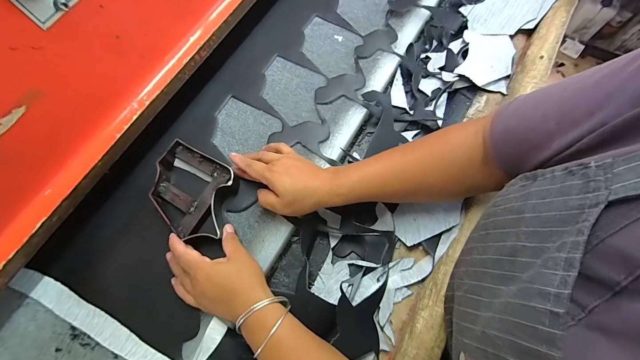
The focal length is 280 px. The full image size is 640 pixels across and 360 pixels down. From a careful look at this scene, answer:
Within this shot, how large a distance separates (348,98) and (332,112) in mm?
36

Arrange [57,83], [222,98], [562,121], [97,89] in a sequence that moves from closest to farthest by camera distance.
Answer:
[562,121], [57,83], [97,89], [222,98]

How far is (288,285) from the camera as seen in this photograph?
1.334 ft

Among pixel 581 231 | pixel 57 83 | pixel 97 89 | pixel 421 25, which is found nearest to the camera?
pixel 581 231

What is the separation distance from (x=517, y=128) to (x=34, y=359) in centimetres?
62.2

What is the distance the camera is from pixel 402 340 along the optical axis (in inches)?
14.01

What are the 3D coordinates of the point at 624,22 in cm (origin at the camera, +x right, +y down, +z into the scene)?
(168.6, -87.6, 154.3)

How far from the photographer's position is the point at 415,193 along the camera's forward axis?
362 mm

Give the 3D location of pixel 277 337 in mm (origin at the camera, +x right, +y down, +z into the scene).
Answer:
(-45, 167, 295)

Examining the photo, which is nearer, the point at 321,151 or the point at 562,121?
the point at 562,121

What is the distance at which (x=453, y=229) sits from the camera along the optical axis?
0.385 m

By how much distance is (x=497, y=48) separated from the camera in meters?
0.504

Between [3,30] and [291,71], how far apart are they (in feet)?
1.119

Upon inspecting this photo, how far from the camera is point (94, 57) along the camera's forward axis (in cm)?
32.2

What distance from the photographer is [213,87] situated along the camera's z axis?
481 millimetres

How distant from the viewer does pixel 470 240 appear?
0.901 feet

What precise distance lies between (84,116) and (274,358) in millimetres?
357

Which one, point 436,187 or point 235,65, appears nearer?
point 436,187

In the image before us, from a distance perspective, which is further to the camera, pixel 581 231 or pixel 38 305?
pixel 38 305

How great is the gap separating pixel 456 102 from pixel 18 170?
0.606m

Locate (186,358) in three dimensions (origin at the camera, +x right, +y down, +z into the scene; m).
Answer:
(-0.165, 0.221, 0.344)

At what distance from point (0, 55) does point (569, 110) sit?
50.5 cm

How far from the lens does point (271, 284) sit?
1.335 feet
